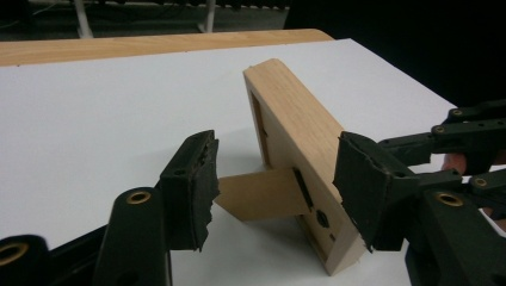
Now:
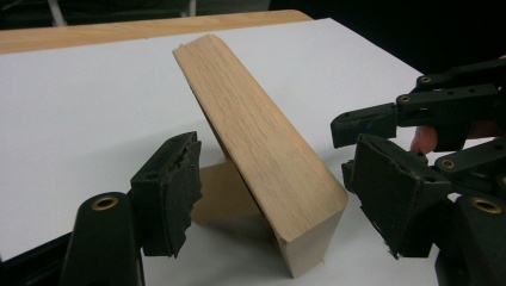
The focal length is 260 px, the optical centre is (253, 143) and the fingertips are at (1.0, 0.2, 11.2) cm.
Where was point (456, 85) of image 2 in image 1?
[485, 117]
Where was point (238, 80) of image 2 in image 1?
[304, 99]
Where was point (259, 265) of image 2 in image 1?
[299, 263]
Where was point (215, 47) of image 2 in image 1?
[281, 70]
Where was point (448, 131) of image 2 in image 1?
[476, 158]
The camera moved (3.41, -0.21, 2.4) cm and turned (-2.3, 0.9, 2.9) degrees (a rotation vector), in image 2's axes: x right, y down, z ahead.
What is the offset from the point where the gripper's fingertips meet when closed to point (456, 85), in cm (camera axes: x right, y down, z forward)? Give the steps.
Match in image 1: (485, 117)
Lens distortion: small
Without the rotation = (485, 117) rotated by (2.3, -0.9, -2.9) degrees = (477, 95)
Disparity in x = 477 − 456 = 21 px
Pixels from centre = 477 − 253 = 224 px
Depth = (focal length × move right − pixels from centre × move ahead) ÷ disparity = (260 × 3.41 − 224 × 2.4) ÷ 21 = (886.6 − 537.6) ÷ 21 = 349 ÷ 21 = 16.6 cm
Right of the camera ≈ 13.1 cm
Down from the camera ≈ -3.8 cm
Offset = (right, down, depth) − fingertips = (13.1, -3.8, 16.6) − (1.0, 0.2, 11.2) = (12.1, -4.0, 5.4) cm
Between the fingers? no
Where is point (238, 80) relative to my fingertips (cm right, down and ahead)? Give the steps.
Match in image 1: (304, 99)
Lens distortion: small
Without the rotation = (304, 99) rotated by (2.3, -0.9, -2.9) degrees = (298, 86)
Disparity in x = 298 − 238 = 60 px
Pixels from centre = 298 − 253 = 45 px
Depth = (focal length × move right − pixels from centre × move ahead) ÷ disparity = (260 × 3.41 − 45 × 2.4) ÷ 60 = (886.6 − 108) ÷ 60 = 778.6 ÷ 60 = 13.0 cm
Right of the camera = (x − centre x) × depth ÷ focal length = (238 − 253) × 13.0 ÷ 260 = -0.8 cm
Down from the camera = (y − centre y) × depth ÷ focal length = (80 − 143) × 13.0 ÷ 260 = -3.1 cm
Offset = (right, down, depth) − fingertips = (-0.8, -3.1, 13.0) − (1.0, 0.2, 11.2) = (-1.8, -3.3, 1.8) cm
Between the fingers? no
